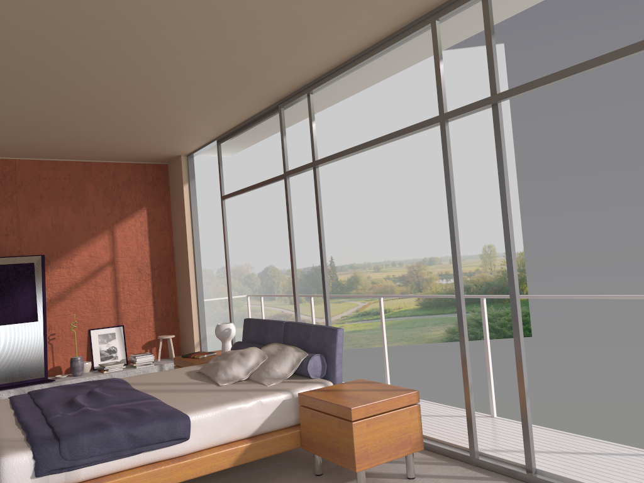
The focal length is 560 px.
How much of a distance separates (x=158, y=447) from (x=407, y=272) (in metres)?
21.4

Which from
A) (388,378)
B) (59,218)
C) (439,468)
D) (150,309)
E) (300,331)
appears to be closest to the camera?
(439,468)

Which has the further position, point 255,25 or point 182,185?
point 182,185

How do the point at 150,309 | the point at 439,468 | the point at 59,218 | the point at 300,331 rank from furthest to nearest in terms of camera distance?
the point at 150,309
the point at 59,218
the point at 300,331
the point at 439,468

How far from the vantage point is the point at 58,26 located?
3698 millimetres

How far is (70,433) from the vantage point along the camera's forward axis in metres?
3.22

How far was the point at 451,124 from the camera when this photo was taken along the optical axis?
956 inches

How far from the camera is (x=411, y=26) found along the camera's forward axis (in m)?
4.09

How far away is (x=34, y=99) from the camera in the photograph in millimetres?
5096

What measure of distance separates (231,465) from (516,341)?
6.53 feet

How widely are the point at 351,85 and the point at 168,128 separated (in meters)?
2.31

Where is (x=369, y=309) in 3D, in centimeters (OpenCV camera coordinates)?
(208, 296, 2441)

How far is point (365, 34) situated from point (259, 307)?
21.4 m

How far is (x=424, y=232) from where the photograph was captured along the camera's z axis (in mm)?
24260

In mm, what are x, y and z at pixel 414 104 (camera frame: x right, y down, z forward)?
(4074, -6007, 24494)

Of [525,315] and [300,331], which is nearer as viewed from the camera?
[300,331]

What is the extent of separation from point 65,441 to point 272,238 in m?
21.9

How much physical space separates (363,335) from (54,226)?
18.3m

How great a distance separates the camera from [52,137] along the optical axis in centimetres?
643

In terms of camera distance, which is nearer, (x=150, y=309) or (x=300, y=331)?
(x=300, y=331)

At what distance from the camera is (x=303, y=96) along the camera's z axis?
540 cm

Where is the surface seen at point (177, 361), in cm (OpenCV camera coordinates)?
(-156, 130, 600)

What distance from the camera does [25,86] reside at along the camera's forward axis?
15.6ft
